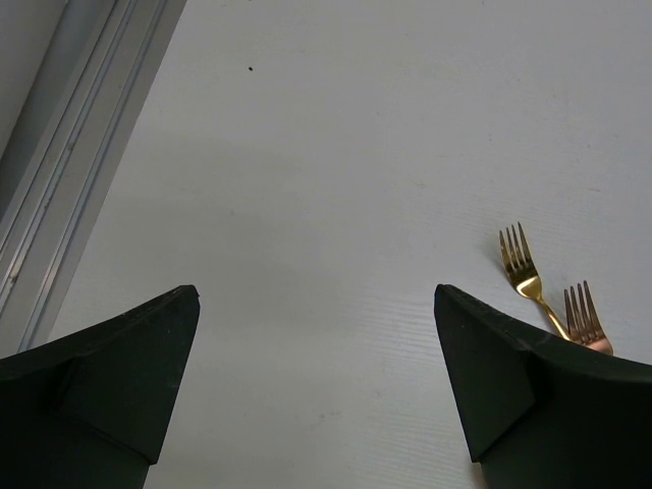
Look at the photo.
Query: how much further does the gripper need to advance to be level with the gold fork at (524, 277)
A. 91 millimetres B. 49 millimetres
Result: A.
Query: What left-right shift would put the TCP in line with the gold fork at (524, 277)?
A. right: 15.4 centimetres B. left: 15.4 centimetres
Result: A.
